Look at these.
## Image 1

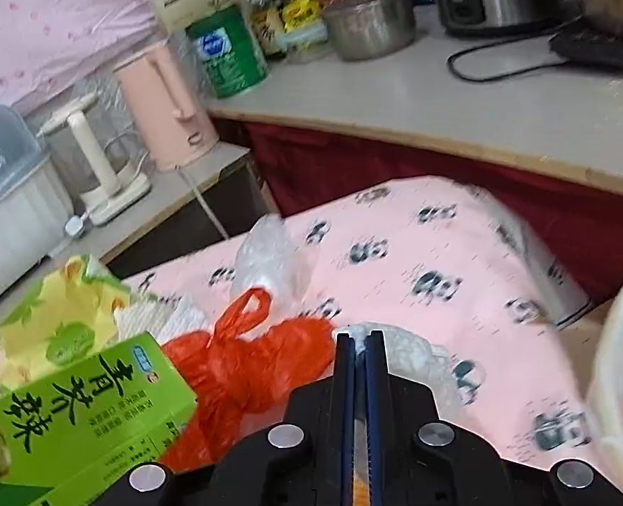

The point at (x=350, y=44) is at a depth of 769 mm.
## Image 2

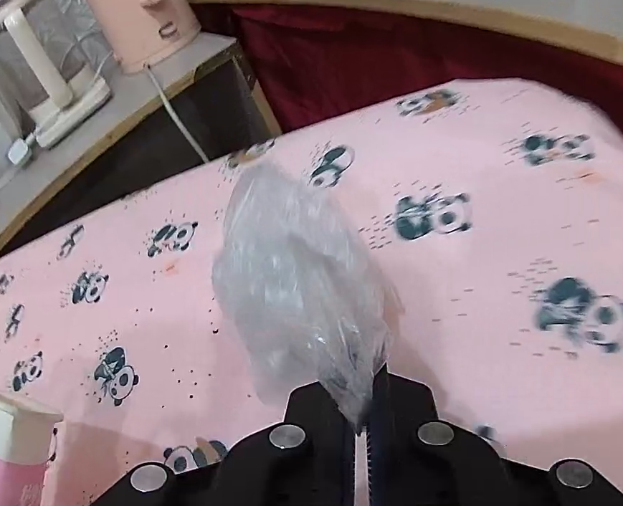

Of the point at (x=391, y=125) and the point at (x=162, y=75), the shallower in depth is the point at (x=391, y=125).
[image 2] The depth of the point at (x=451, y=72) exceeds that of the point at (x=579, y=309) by 231 mm.
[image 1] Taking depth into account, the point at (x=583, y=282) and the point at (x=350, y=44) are 584 mm apart.
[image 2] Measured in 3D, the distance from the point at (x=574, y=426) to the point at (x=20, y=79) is 794 mm.
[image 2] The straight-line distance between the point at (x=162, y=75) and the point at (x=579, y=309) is 591 mm.
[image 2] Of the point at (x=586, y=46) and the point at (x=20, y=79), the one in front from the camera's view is the point at (x=586, y=46).
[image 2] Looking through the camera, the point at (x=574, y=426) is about 118 mm away.
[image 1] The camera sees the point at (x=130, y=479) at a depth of 67 mm.
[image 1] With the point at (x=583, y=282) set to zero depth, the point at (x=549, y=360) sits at -257 mm.
